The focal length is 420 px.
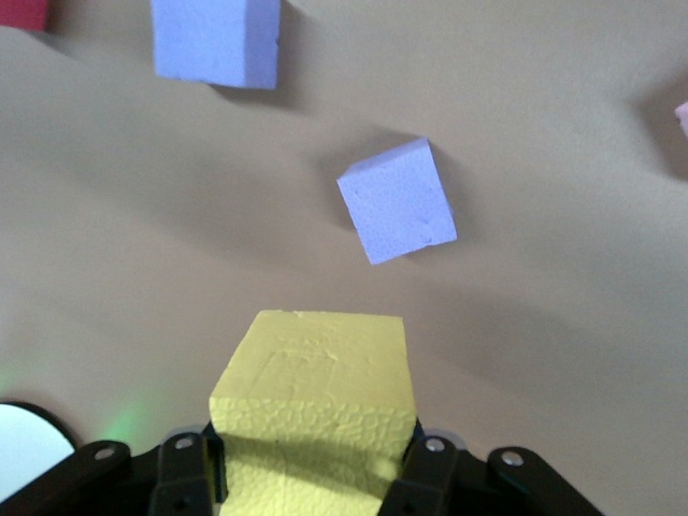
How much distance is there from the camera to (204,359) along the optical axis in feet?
1.35

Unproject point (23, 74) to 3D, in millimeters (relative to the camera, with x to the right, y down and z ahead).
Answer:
(-259, -151, 331)

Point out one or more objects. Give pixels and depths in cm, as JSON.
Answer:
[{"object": "yellow cube", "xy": [316, 402], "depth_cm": 11.2}]

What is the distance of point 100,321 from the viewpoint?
0.42 meters

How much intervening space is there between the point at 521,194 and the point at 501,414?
203 mm

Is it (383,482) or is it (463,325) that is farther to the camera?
(463,325)

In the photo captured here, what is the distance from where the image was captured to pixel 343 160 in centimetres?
31.3

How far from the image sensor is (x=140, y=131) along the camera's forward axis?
33.2cm

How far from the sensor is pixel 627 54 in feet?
0.84

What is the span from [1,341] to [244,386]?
48.8 cm

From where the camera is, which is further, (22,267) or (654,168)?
(22,267)

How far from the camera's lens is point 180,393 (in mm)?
437

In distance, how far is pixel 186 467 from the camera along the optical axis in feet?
0.33

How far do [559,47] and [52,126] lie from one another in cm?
39.0

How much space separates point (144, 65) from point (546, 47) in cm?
28.4

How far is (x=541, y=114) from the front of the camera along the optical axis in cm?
27.8

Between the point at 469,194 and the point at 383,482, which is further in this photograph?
the point at 469,194

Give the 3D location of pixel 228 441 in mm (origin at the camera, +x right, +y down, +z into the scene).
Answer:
(-34, 51, 118)
